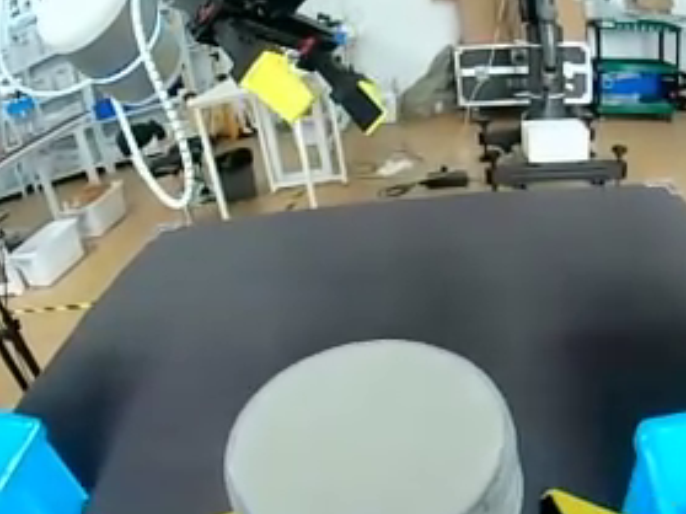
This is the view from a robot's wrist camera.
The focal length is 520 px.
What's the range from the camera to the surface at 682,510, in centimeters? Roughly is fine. It's about 20 cm away.
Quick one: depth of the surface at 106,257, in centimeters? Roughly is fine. 264 cm, roughly.
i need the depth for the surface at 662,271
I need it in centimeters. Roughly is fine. It's about 40 cm away.
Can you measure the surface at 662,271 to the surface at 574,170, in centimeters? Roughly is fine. About 200 cm apart.
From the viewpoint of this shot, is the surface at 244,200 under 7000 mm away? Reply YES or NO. YES.
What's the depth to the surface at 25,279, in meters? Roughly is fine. It's roughly 2.54 m from the lens.
